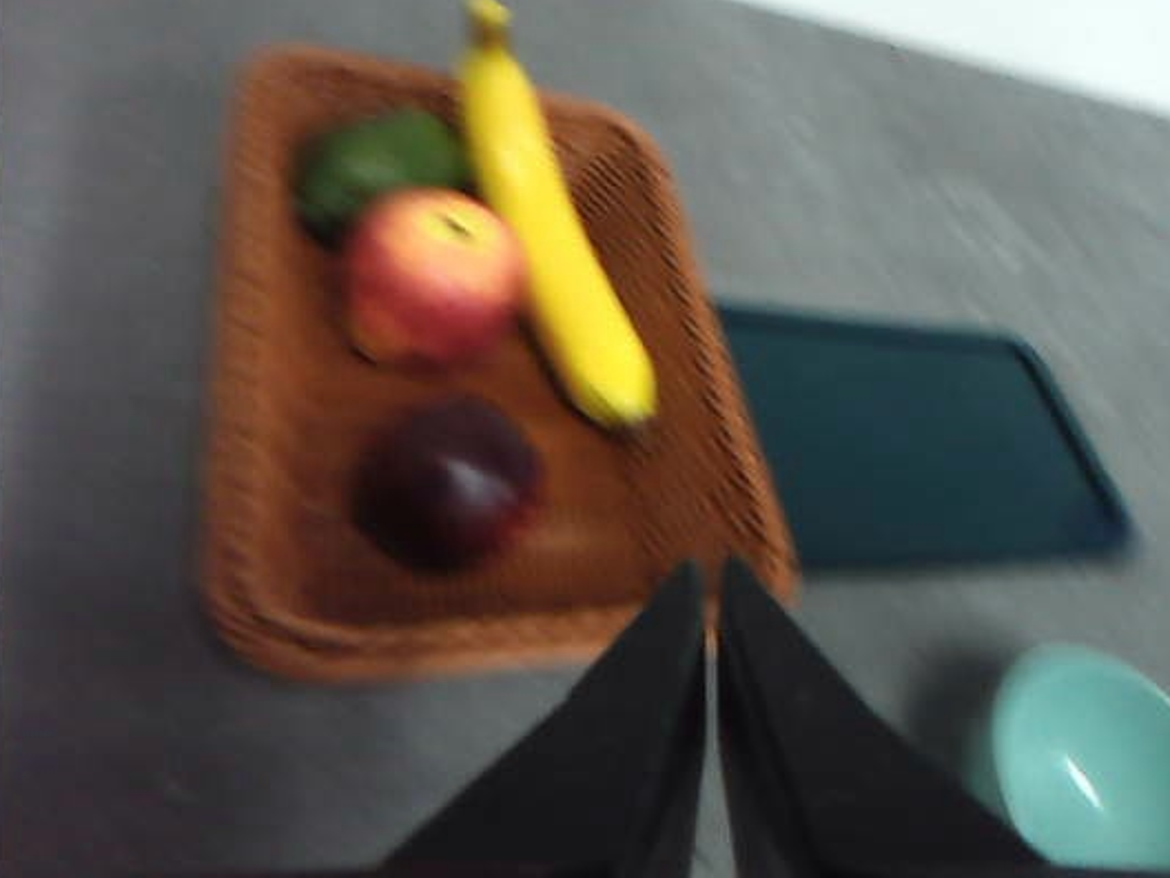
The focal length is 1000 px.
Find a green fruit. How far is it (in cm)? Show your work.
Location: (393, 151)
Opposite edges: (294, 203), (455, 135)
Size in pixels = sqrt((455 - 294)**2 + (203 - 135)**2) = 175 px
Real size ~ 7.4 cm
Distance = focal length * real size / size in pixels = 1000 * 7.4 / 175 = 42.3 cm
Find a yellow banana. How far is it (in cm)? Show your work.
Location: (586, 329)
Opposite edges: (470, 45), (625, 427)
Size in pixels = sqrt((625 - 470)**2 + (427 - 45)**2) = 412 px
Real size ~ 18.1 cm
Distance = focal length * real size / size in pixels = 1000 * 18.1 / 412 = 43.9 cm
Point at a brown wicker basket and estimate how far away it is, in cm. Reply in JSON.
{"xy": [284, 373], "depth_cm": 36.3}
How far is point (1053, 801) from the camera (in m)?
0.433
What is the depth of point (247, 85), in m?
0.415
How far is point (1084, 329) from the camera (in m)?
0.702
